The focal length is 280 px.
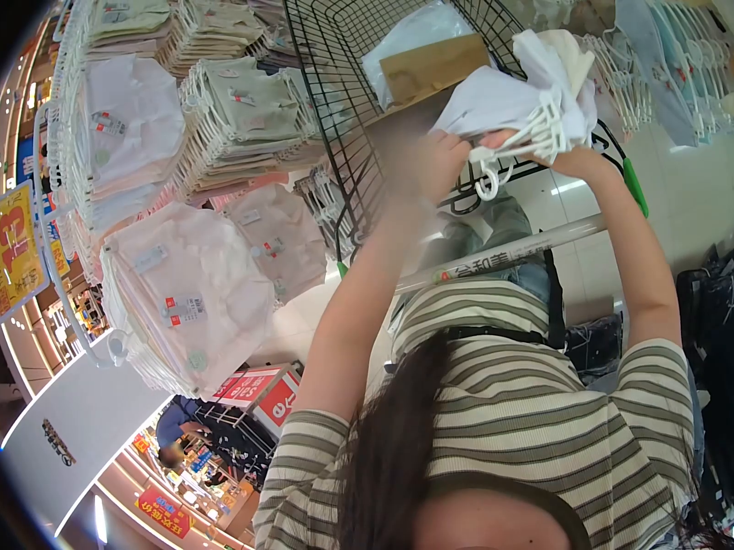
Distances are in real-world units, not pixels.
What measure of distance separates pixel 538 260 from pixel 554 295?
9.3 cm

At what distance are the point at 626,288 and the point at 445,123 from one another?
0.361 meters

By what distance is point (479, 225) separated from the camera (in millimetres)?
1227

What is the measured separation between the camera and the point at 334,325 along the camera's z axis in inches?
13.67

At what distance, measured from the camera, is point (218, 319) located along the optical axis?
0.436 metres

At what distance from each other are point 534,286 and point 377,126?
75.3 cm

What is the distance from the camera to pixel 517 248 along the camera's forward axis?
1.160 ft

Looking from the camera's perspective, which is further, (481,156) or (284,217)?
(284,217)

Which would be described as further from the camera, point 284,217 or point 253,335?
point 284,217

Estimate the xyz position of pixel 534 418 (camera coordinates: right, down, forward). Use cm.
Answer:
(12.2, 11.0, 16.4)

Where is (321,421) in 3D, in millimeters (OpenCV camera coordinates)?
(-49, 147, 256)

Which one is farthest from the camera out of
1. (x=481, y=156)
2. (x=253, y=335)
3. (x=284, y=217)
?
(x=284, y=217)

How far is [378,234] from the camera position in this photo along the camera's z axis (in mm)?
404

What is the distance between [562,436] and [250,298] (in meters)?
0.507

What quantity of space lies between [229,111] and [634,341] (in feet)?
2.865

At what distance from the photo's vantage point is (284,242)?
2.522ft

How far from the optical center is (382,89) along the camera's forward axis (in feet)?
2.472

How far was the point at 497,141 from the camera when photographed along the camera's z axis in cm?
26.8

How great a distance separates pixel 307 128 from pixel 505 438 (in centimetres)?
90.7

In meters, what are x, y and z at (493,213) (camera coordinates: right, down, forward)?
(0.502, -0.247, 1.026)

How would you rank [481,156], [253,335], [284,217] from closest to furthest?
[481,156]
[253,335]
[284,217]

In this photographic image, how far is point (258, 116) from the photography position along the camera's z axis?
0.594m
